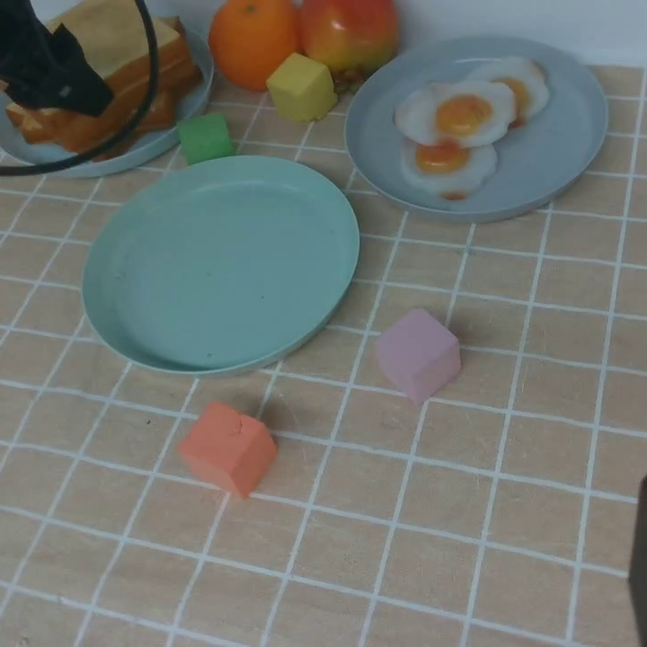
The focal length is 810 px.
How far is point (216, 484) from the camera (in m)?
0.46
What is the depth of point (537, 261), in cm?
52.8
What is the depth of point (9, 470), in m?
0.49
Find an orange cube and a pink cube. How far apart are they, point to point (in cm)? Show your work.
Orange cube: at (228, 450), depth: about 44.0 cm
Pink cube: at (416, 349), depth: about 46.0 cm
Gap in the image plane: about 11.6 cm
Depth gap = 46.0 - 44.0 = 2.0 cm
Total distance = sqrt(gap in the image plane^2 + depth gap^2) = sqrt(11.6^2 + 2.0^2) = 11.8 cm
